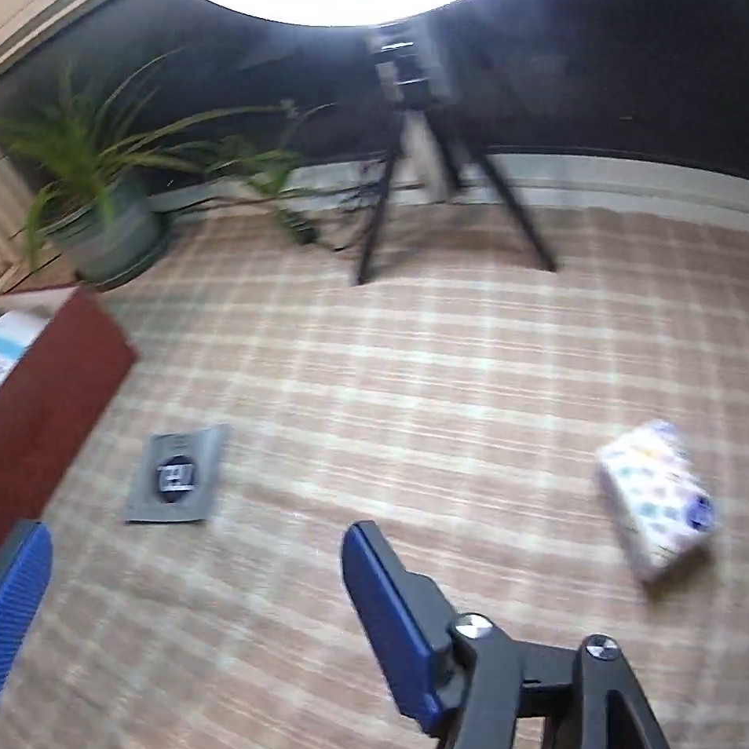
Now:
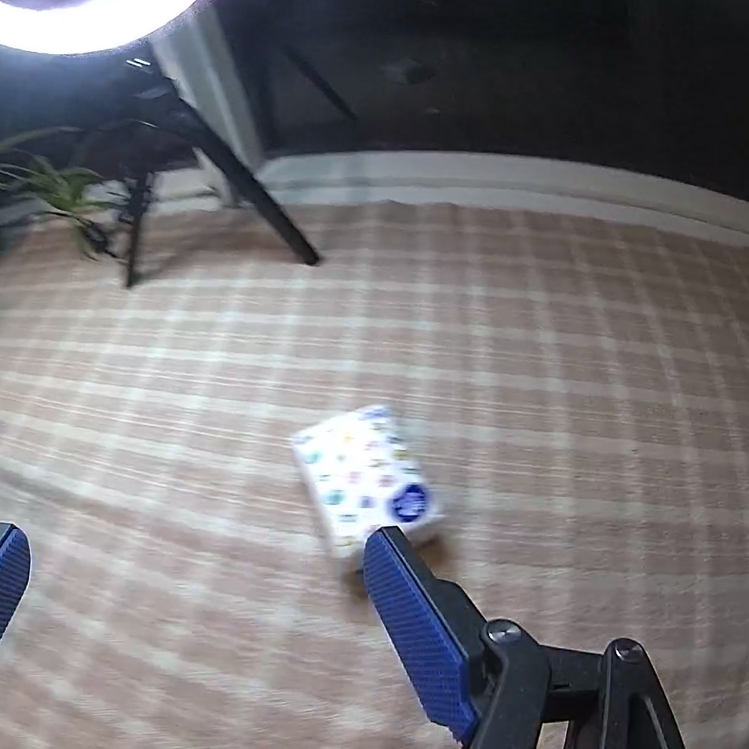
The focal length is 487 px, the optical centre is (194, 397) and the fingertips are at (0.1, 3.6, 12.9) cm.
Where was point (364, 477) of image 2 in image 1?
[666, 490]
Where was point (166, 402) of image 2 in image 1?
[446, 411]
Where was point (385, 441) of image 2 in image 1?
[675, 456]
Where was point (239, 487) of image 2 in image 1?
[542, 501]
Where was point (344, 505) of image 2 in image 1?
[654, 516]
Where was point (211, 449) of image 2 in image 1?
[508, 462]
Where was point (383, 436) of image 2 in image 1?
[673, 451]
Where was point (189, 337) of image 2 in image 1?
[451, 342]
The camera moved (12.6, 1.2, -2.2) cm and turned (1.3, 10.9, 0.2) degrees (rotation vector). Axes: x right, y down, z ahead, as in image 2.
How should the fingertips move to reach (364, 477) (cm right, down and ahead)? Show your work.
Same point in image 1: (666, 490)
Lens distortion: too large to triangulate
Depth by eye ≈ 21.9 cm
Right of the camera ≈ 8.1 cm
Down from the camera ≈ 3.8 cm
Offset = (right, down, depth) - fingertips = (8.1, 3.8, 21.9) - (0.1, 3.6, 12.9) = (8.0, 0.2, 9.0) cm
Is that point where the fingertips would close? no
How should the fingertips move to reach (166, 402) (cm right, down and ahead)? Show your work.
Same point in image 1: (446, 411)
Lens distortion: too large to triangulate
Depth by eye ≈ 33.3 cm
Right of the camera = (x - centre x) × depth / focal length = (166 - 194) × 33.3 / 487 = -1.9 cm
Down from the camera = (y - centre y) × depth / focal length = (402 - 397) × 33.3 / 487 = 0.3 cm
Offset = (right, down, depth) - fingertips = (-1.9, 0.3, 33.3) - (0.1, 3.6, 12.9) = (-2.0, -3.3, 20.4) cm
Is that point where the fingertips would close? no
